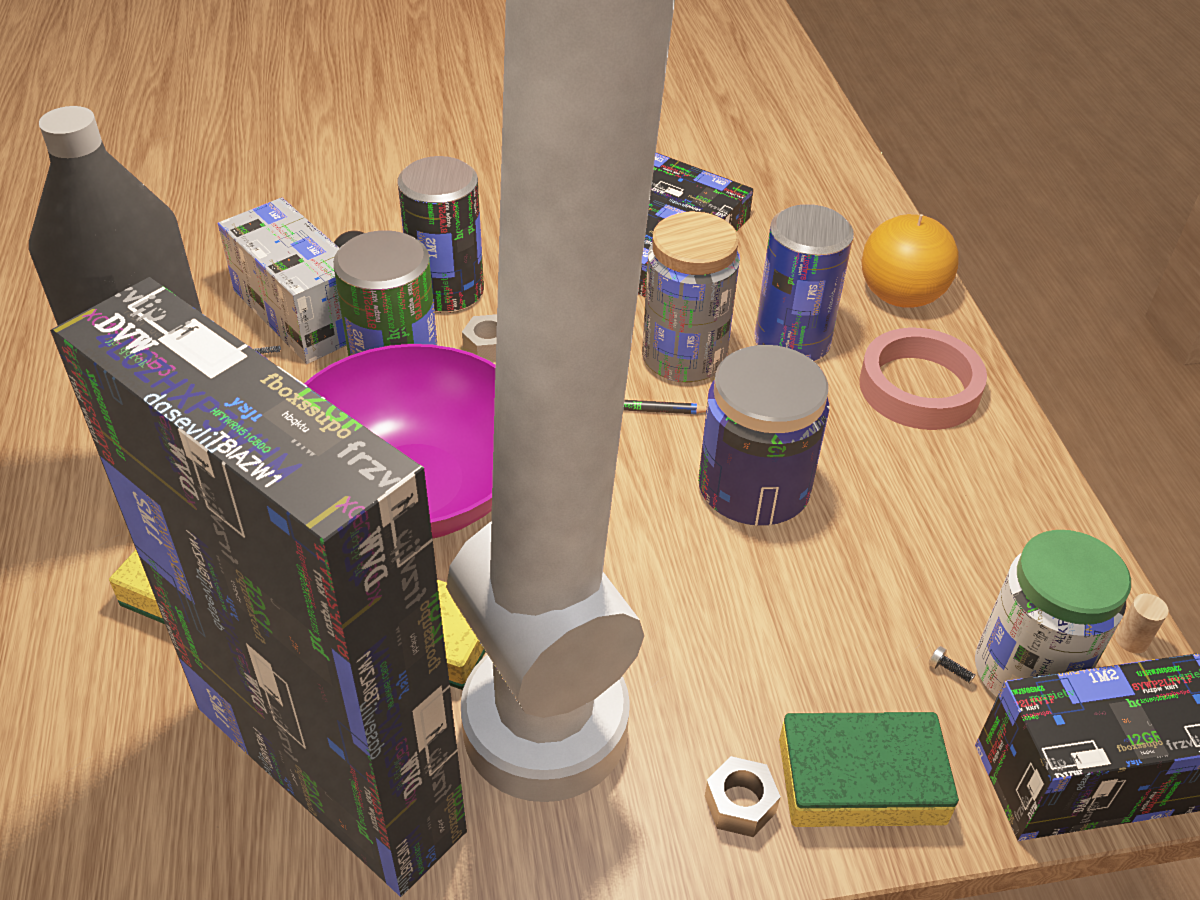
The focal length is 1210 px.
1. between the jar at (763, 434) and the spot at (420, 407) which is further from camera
The spot at (420, 407)
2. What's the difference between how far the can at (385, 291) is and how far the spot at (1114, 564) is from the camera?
7.2 inches
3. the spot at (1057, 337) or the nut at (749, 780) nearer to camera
The nut at (749, 780)
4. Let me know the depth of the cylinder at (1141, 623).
31.8 inches
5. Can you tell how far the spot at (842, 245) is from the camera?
37.3 inches
